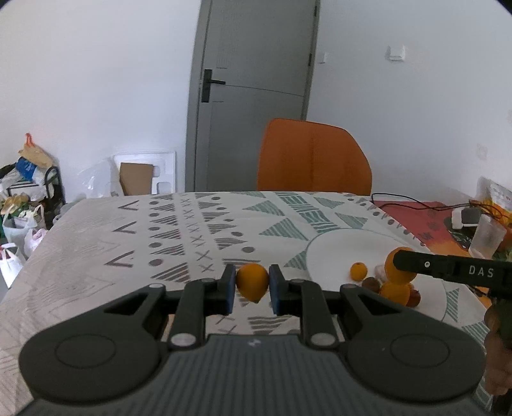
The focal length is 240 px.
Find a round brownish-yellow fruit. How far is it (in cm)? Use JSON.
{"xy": [251, 276], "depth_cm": 13.0}
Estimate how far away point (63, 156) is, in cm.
128.1
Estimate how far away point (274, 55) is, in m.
1.44
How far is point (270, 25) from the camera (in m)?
1.31
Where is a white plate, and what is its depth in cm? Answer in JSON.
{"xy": [331, 254], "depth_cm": 31.2}
